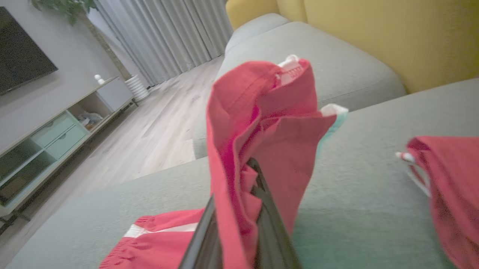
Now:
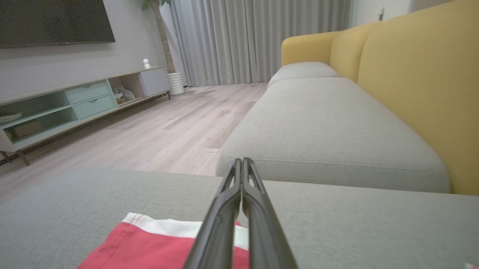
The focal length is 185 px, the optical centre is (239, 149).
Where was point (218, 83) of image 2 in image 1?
[179, 71]
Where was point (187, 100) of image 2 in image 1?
[155, 101]
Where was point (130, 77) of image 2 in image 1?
[88, 99]
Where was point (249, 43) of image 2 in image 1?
[194, 19]
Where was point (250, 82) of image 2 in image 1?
[210, 59]
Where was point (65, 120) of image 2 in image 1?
[44, 166]
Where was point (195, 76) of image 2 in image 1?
[154, 73]
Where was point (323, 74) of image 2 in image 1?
[274, 25]
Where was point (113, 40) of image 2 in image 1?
[55, 69]
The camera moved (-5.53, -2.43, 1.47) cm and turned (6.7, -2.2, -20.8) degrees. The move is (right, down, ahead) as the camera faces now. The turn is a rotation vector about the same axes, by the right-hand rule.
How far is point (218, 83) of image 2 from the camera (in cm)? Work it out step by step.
Same point in image 1: (179, 71)
Lens distortion: small
Corrected for the turn = (179, 71) rotated by (-6.7, 2.2, 20.8) degrees = (215, 82)
Disparity in x = 215 − 218 = -3 px, too small to triangulate
Estimated depth ≈ 362.1 cm
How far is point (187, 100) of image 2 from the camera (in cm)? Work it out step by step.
Same point in image 1: (155, 101)
Lens distortion: small
Corrected for the turn = (155, 101) rotated by (-6.7, 2.2, 20.8) degrees = (183, 100)
Disparity in x = 183 − 187 = -4 px, too small to triangulate
Estimated depth ≈ 271.4 cm
